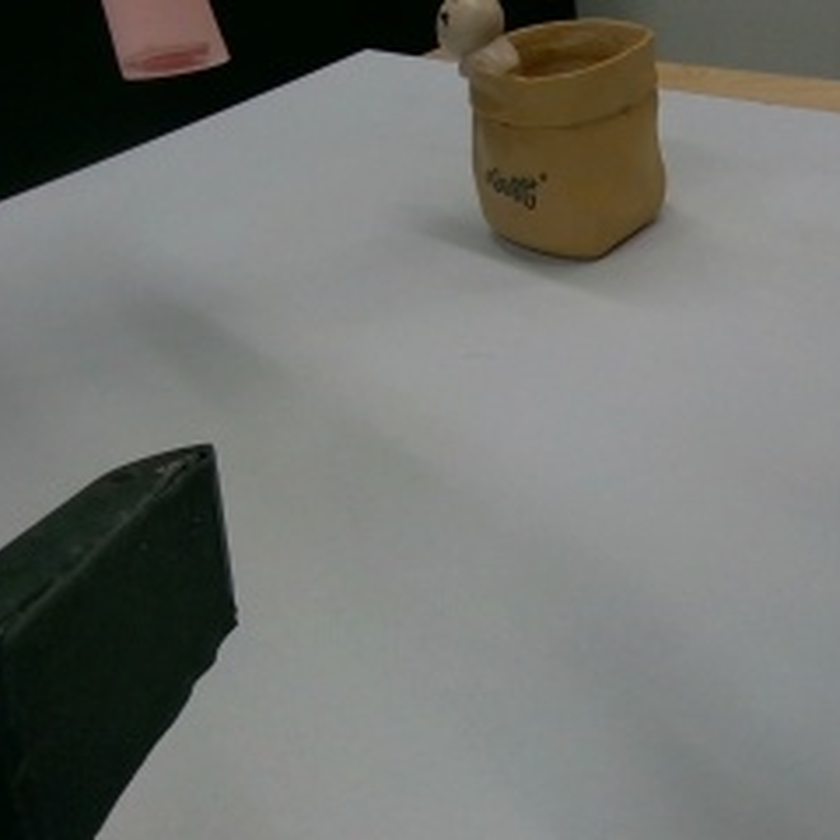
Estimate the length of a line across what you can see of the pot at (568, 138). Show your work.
True span ≈ 7.4 cm
Edge pixels: (474, 133), (655, 120)
Span in the image = √((655 - 474)² + (133 - 120)²) = 181 px
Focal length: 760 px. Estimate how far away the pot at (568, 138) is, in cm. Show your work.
Distance from the camera = focal length × true span / span in the image = 760 × 7.4 / 181 = 31.1 cm
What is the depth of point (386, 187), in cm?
42.8
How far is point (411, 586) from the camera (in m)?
0.206
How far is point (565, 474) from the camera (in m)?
0.228
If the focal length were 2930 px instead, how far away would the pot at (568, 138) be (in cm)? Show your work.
Distance from the camera = focal length × true span / span in the image = 2930 × 7.4 / 181 = 119.8 cm
